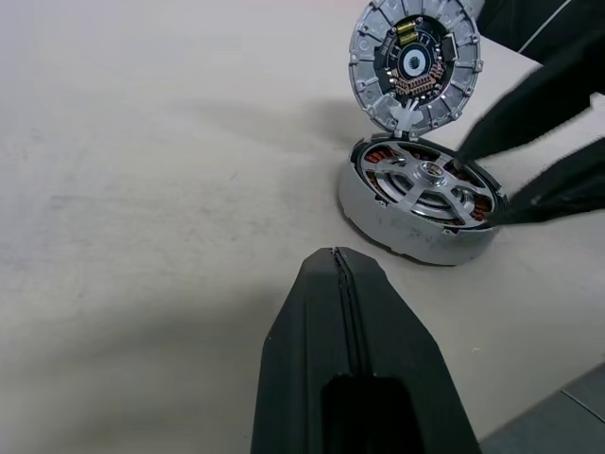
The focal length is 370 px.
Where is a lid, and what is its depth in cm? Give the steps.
Position in the image: (414, 63)
Edge pixels: (349, 69), (480, 69)
Span in pixels = 480 − 349 = 131 px
Actual span ≈ 7.9 cm
Distance from the camera = focal length × actual span / span in pixels = 370 × 7.9 / 131 = 22.3 cm
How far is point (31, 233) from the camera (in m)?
0.149
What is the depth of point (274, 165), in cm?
22.5
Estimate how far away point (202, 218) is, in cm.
17.8
